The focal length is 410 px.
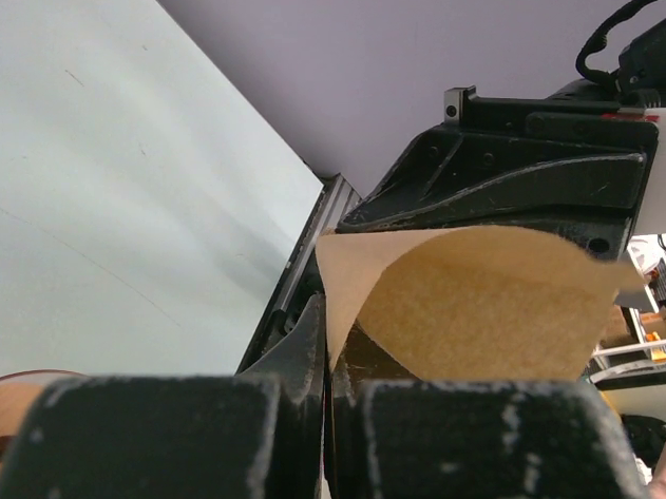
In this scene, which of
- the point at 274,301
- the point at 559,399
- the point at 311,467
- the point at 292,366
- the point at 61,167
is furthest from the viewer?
the point at 274,301

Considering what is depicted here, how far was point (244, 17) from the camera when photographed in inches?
28.49

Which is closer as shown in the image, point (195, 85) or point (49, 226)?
point (49, 226)

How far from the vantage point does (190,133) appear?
63.0 centimetres

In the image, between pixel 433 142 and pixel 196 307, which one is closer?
pixel 433 142

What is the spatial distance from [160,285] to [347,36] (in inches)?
20.15

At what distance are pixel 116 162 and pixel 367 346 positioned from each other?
0.530 meters

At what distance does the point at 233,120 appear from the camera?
28.07 inches

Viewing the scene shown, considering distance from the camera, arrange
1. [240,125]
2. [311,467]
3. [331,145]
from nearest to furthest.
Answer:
[311,467] < [240,125] < [331,145]

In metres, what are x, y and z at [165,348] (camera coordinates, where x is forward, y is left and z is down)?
(0.489, 0.200, 0.118)

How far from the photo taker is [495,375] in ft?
0.467

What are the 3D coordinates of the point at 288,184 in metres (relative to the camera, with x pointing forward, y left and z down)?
(0.768, 0.082, -0.121)

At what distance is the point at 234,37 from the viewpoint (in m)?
0.752

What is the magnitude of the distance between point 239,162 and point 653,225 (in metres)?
0.597

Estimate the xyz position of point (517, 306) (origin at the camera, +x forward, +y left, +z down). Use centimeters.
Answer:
(14.2, -6.4, 2.0)

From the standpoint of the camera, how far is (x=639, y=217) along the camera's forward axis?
19.2cm

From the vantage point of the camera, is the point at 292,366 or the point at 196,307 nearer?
the point at 292,366

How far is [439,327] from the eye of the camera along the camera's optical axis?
14.7 cm

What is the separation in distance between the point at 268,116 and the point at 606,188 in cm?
76.0

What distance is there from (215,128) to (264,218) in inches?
6.57

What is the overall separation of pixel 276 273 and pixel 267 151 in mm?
236

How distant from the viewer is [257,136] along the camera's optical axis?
0.745 meters

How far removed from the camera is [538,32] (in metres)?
0.631
